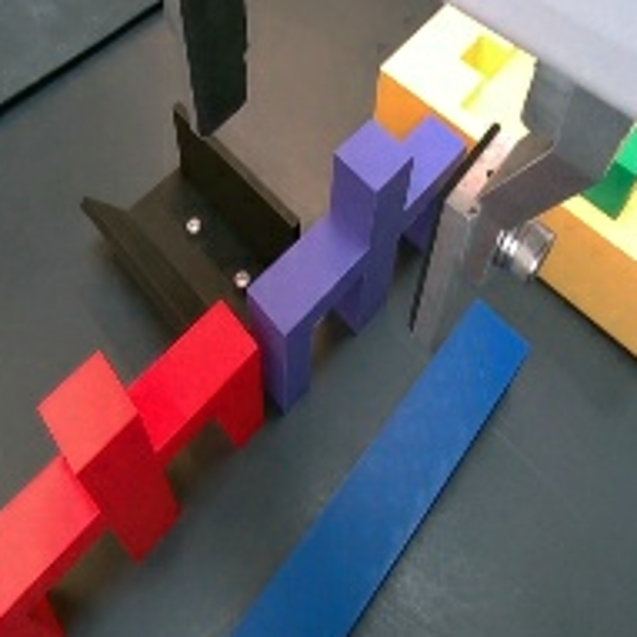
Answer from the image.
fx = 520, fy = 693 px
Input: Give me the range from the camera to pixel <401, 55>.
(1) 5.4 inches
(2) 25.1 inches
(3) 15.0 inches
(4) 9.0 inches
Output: 3
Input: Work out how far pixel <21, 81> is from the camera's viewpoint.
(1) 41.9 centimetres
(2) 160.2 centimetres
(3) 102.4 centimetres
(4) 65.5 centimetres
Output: 1
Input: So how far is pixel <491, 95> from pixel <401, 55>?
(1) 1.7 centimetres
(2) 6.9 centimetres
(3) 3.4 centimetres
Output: 2
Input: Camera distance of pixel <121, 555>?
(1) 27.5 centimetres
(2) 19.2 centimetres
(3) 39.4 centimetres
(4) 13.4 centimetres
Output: 1
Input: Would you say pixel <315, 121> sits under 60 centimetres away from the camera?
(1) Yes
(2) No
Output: 1
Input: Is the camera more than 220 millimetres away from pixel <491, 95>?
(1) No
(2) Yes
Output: 2
